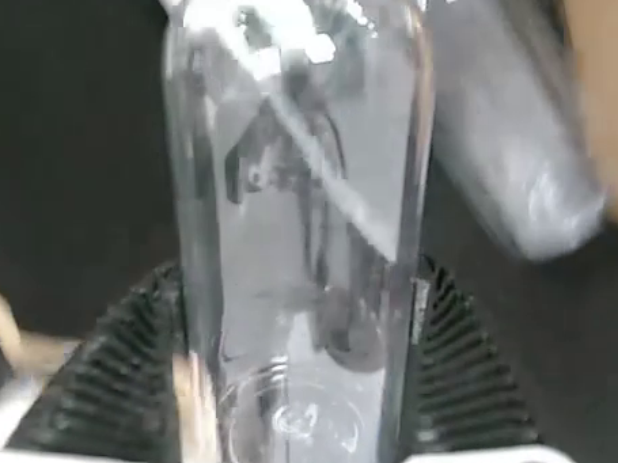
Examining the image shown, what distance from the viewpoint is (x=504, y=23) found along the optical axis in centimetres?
18.0

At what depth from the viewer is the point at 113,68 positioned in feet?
0.63

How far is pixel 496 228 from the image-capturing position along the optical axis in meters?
0.22

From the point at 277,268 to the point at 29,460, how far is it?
0.146ft

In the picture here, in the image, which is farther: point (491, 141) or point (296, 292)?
point (491, 141)

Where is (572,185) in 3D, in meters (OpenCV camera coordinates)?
(0.077, -0.014, 0.179)

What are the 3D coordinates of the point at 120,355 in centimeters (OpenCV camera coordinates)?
(-3.0, 2.0, 10.2)

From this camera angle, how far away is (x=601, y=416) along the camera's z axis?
0.25m

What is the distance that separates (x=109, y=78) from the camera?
0.634ft

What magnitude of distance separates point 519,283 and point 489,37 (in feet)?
0.31

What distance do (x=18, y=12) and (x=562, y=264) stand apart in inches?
7.90

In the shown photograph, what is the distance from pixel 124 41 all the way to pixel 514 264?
0.15m

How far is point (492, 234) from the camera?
220mm

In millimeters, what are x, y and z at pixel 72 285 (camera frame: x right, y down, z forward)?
(-82, 19, 218)

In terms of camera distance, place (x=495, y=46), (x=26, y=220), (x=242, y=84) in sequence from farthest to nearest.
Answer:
1. (x=26, y=220)
2. (x=495, y=46)
3. (x=242, y=84)

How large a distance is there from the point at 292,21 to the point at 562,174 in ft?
0.39

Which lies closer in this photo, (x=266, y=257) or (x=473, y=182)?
(x=266, y=257)

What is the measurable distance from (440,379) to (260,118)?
0.164 ft

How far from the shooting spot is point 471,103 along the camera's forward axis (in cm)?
17.3

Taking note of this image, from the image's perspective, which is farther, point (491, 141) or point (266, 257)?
point (491, 141)

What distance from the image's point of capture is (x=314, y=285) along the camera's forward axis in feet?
0.35

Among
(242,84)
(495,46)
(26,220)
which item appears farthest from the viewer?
(26,220)

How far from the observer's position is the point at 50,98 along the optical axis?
19.5 cm
